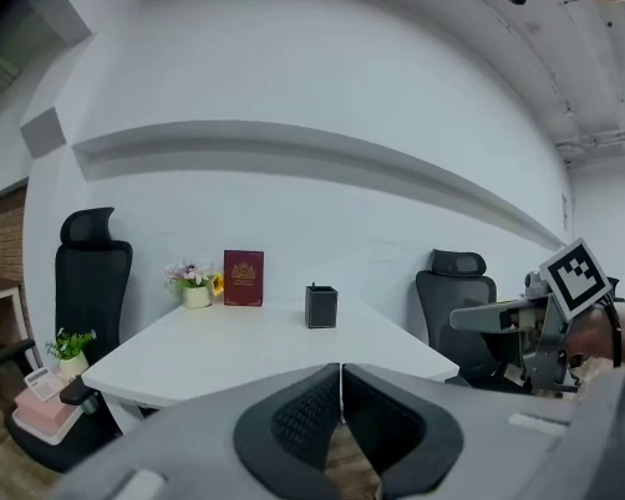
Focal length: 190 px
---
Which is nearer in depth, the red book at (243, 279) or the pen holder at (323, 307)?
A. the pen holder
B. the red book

A.

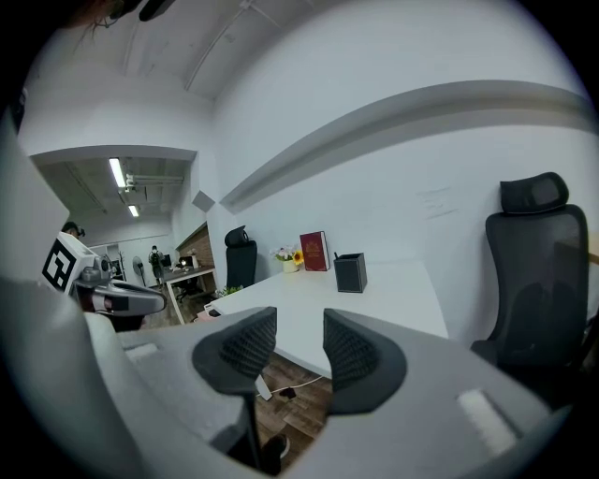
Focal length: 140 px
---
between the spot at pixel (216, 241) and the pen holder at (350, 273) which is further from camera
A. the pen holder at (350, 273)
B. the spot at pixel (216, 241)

B.

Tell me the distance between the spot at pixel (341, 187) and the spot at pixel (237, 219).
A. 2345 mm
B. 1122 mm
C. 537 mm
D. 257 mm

B.

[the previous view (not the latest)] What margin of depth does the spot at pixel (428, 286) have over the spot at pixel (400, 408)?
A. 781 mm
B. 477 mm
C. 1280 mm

A.

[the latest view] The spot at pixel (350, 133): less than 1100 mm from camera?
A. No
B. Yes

B.

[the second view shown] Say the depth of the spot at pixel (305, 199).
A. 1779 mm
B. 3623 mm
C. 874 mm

C.

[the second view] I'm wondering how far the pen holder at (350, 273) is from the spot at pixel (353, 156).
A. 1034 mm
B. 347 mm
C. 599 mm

C.

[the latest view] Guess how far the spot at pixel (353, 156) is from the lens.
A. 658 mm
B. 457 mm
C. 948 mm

A.

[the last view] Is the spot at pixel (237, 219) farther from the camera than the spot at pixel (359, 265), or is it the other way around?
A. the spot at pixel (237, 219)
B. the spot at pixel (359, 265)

A.

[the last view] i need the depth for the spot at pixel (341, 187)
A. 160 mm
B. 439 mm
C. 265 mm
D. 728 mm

D.

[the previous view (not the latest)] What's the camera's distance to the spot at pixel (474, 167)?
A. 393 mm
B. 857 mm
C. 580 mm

B.

